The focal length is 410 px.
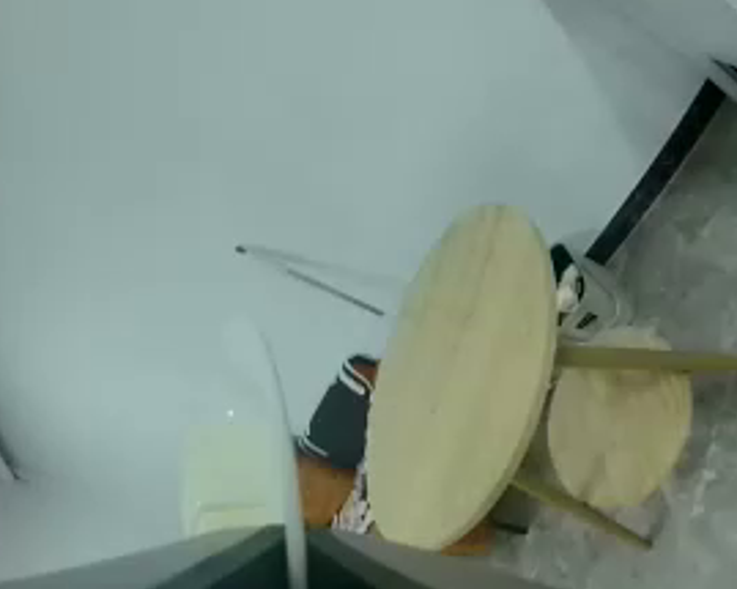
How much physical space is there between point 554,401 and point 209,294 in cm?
112.3

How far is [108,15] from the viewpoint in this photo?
801mm

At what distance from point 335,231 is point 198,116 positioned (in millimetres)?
504

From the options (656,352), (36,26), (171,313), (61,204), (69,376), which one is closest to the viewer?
(656,352)

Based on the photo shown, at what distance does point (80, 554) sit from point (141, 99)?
3.117m

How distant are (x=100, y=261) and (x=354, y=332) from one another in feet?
3.138

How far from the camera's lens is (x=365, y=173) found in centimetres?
111.8

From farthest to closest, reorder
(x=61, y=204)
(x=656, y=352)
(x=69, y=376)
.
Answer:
(x=69, y=376) → (x=61, y=204) → (x=656, y=352)

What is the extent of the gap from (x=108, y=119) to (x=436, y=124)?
34.89 inches

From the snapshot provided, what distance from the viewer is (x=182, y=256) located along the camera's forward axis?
1.272 metres

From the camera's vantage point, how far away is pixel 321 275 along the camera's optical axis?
133.6 centimetres

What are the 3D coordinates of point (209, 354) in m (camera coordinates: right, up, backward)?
(-0.640, -0.241, -1.574)

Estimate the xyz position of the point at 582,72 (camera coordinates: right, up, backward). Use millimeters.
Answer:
(543, 555, -948)

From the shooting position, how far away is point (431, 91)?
0.985 m

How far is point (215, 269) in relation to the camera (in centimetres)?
130.9

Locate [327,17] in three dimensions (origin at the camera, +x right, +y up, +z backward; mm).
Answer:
(-77, 640, -866)

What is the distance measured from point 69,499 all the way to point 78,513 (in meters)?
0.137

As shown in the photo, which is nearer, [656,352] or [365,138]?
[656,352]

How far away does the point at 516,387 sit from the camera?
457mm

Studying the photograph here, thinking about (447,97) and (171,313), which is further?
(171,313)

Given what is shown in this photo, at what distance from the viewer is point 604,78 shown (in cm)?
95.3

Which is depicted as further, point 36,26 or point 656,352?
point 36,26

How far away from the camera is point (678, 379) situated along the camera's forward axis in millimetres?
691
